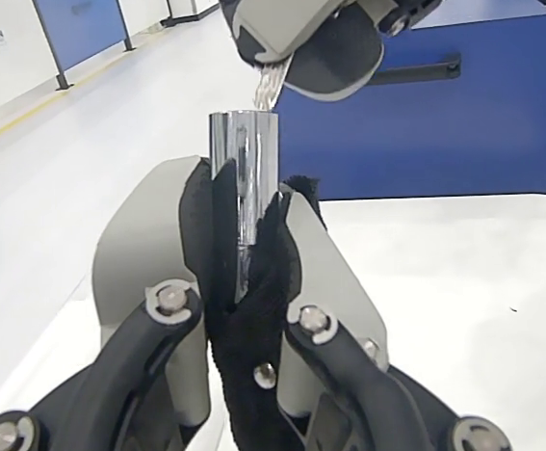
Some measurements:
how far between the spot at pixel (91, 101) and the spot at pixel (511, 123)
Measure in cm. roughly 367.8cm
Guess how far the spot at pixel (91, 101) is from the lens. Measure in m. roughly 3.696m
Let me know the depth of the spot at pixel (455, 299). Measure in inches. roughly 19.0in
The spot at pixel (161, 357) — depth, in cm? roughly 8.3cm
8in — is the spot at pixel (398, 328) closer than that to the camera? no
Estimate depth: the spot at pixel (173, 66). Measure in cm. roughly 427.5cm
